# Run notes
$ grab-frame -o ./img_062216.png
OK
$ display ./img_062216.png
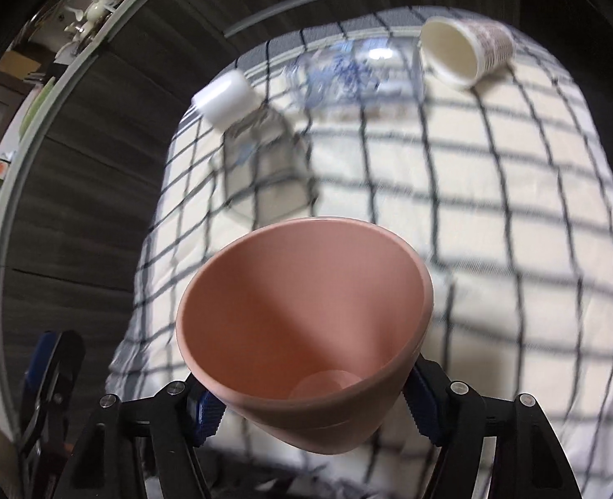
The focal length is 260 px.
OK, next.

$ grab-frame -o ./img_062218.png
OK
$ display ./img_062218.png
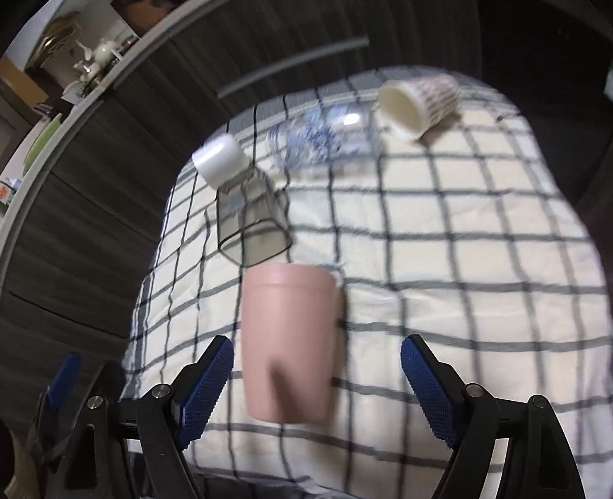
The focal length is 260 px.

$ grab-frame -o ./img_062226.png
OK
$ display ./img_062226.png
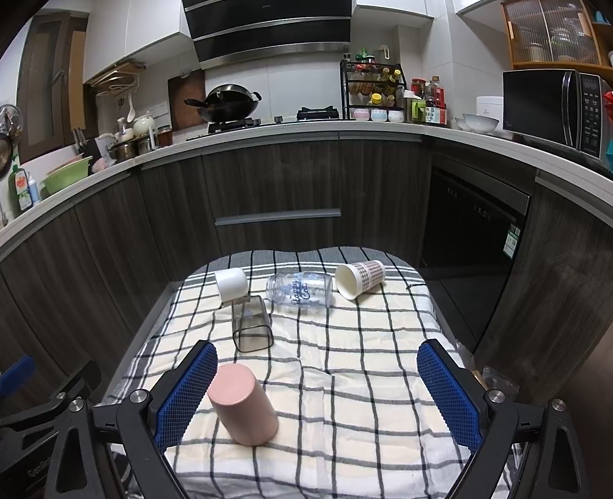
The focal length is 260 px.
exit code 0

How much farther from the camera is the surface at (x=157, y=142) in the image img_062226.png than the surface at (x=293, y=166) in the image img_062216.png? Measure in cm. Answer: 116.3 cm.
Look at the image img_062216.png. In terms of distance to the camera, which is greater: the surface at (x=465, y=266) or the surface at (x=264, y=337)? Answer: The surface at (x=465, y=266).
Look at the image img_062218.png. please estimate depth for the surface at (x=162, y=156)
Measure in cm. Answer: About 101.8 cm.
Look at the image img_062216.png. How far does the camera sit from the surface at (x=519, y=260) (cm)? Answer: About 13.5 cm.
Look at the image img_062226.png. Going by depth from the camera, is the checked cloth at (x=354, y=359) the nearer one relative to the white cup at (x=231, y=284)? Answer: Yes.
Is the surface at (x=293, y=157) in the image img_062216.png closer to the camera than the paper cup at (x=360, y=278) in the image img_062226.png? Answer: Yes.
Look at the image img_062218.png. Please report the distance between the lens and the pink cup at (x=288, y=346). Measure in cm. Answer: About 15.8 cm.
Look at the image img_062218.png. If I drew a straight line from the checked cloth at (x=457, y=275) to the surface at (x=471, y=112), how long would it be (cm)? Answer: About 24.3 cm.
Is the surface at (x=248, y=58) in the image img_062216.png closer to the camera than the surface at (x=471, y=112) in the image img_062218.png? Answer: No.
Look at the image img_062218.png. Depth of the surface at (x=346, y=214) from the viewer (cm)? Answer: About 26.1 cm.
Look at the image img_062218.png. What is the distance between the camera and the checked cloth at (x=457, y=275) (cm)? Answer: About 18.7 cm.
